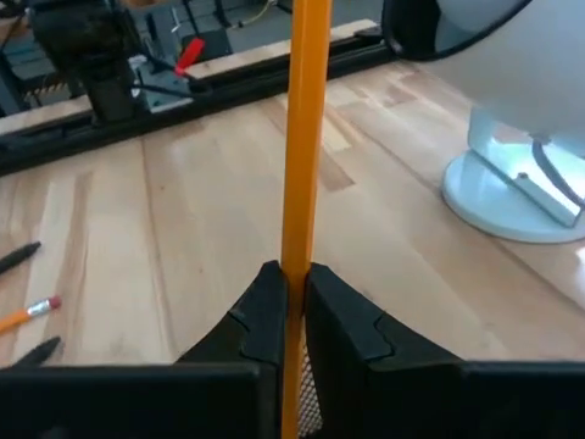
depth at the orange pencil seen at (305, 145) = 8.9cm.
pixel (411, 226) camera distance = 28.6cm.
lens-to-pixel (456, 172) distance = 30.7cm.
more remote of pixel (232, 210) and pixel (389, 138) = Pixel (389, 138).
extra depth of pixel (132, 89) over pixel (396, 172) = 9.3cm.
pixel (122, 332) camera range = 24.2cm.
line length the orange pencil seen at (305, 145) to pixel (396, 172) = 26.0cm.
